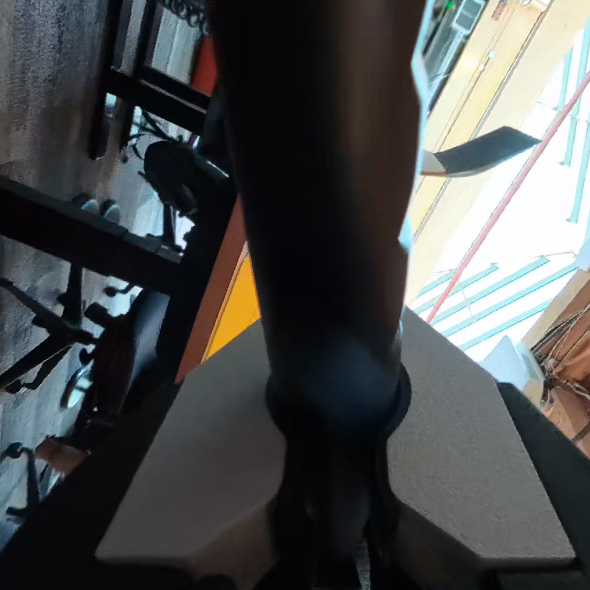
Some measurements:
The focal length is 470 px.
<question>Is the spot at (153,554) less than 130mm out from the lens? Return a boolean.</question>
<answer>true</answer>
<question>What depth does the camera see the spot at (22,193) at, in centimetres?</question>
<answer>81.8cm</answer>
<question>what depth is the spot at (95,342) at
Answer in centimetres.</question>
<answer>175.2cm</answer>
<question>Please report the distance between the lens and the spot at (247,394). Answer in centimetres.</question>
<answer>9.2cm</answer>
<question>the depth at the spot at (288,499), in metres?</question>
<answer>0.071m</answer>
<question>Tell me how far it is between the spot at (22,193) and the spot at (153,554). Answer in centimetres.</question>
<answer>87.7cm</answer>
